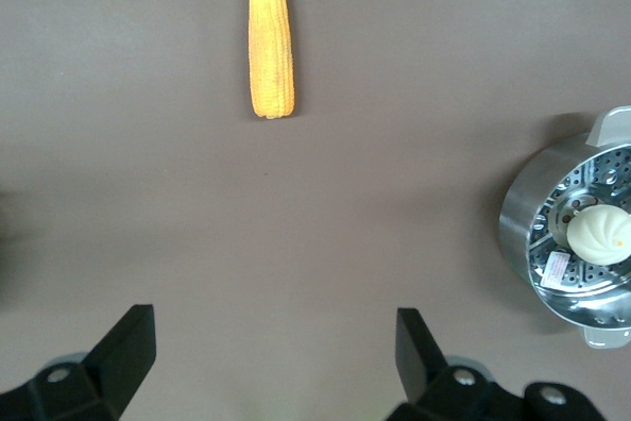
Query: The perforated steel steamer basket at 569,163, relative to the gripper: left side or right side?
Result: Right!
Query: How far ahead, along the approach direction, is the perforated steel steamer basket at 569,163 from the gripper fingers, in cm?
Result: 30.4 centimetres more.
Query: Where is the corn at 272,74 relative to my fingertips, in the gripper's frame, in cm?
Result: In the end effector's own frame, reaching the corn at 272,74 takes a move of 2.5 centimetres to the left, 12.8 centimetres up and 31.9 centimetres forward.
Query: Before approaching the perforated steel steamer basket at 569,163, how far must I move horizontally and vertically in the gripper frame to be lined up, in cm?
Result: The gripper should go 31.5 centimetres to the right and 2.9 centimetres up.
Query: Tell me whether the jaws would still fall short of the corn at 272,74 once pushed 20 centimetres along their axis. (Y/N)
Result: Y
